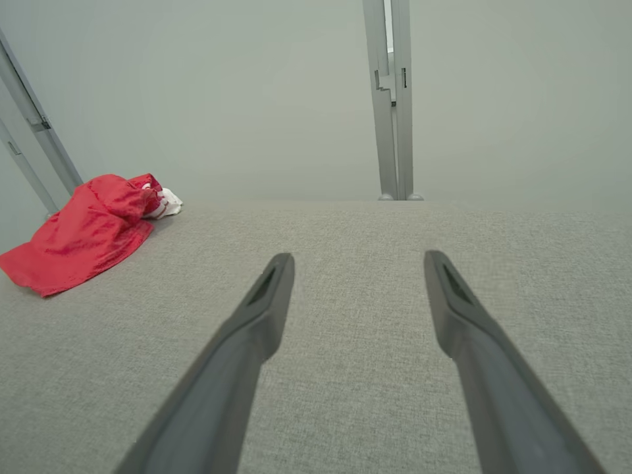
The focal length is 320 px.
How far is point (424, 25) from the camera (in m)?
0.564
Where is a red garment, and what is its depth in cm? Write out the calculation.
Location: (87, 237)
Edges: (27, 287), (153, 178)
Span in pixels = √((153 − 27)² + (287 − 178)²) = 167 px
Real span ≈ 21.2 cm
Distance from the camera = focal length × real span / span in pixels = 320 × 21.2 / 167 = 40.6 cm
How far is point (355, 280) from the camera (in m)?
0.297
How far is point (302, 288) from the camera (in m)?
0.299
